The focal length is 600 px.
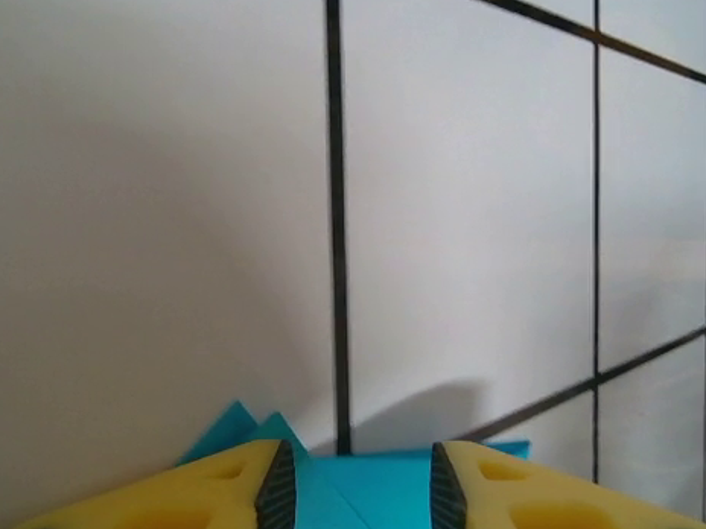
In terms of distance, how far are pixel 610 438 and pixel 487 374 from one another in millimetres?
73

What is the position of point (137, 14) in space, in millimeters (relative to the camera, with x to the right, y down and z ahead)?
(-29, -34, 80)

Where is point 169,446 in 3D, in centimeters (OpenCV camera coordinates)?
(-2.6, 2.6, 8.7)

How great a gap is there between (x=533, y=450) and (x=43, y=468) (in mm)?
119

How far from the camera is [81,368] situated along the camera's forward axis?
0.257ft

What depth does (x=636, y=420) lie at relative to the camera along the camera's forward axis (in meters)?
0.200

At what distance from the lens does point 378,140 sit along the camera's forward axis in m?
0.113

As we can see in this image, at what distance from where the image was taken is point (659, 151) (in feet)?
0.670

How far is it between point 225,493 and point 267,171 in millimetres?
48

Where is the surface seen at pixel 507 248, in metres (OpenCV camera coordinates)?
(0.037, -0.004, 0.144)

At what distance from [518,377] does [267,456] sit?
3.31 inches

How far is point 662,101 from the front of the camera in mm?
204

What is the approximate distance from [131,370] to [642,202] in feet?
0.566

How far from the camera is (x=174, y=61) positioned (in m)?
0.084

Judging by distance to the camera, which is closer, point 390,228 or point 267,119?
point 267,119

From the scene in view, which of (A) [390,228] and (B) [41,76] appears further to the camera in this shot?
(A) [390,228]

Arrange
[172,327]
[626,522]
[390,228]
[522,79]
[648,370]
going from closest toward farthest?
[626,522]
[172,327]
[390,228]
[522,79]
[648,370]

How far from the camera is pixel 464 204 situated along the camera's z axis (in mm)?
132

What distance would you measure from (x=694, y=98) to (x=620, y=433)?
0.130 metres

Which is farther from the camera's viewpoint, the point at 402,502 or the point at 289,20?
the point at 402,502

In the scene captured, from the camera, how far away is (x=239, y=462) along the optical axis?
83mm

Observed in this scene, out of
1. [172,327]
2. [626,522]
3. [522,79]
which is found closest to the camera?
[626,522]

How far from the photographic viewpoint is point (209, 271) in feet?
0.295
